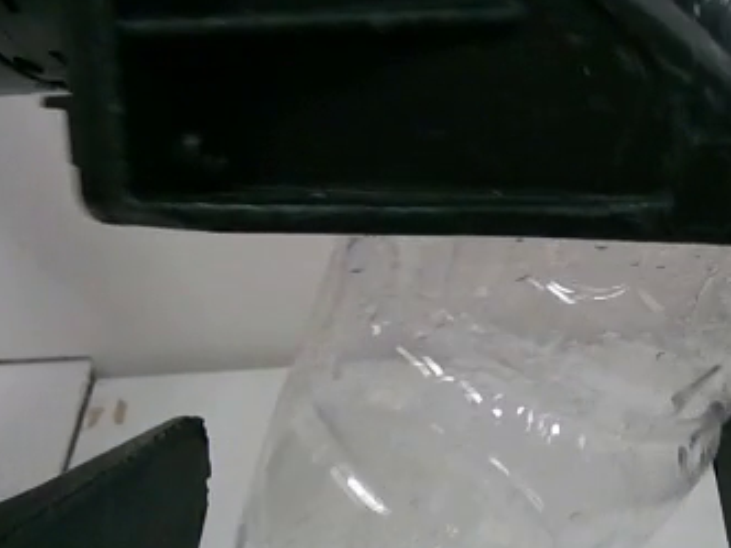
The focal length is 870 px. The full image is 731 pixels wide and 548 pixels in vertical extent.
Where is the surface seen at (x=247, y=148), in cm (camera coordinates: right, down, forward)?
(-1.5, -1.6, 11.6)

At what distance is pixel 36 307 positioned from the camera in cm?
74.0

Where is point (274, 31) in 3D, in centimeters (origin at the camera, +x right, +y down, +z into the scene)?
(-1.1, -3.0, 11.1)

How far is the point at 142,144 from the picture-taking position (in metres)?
0.12

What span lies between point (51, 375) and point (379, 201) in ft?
2.29

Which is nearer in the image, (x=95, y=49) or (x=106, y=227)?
(x=95, y=49)

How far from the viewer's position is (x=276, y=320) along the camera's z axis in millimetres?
751

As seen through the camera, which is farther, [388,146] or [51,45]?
[51,45]

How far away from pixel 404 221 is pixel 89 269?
656 millimetres

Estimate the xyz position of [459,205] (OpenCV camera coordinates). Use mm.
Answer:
(11, -8, 101)

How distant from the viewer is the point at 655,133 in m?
0.09

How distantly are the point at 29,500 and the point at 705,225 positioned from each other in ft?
0.28

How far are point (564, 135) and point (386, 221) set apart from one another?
0.02 metres

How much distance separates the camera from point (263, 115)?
0.11 meters

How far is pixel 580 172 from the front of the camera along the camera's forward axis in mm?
95

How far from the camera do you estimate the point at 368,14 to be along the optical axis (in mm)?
105

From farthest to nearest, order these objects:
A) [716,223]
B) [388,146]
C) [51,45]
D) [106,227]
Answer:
[106,227]
[51,45]
[388,146]
[716,223]

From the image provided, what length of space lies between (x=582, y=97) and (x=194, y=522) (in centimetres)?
9.5

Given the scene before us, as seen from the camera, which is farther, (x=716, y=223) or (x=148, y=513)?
(x=148, y=513)

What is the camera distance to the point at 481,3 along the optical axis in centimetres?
9.9

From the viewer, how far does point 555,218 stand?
0.10 m

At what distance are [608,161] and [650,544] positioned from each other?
539 millimetres

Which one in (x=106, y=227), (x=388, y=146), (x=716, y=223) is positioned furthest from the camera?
(x=106, y=227)
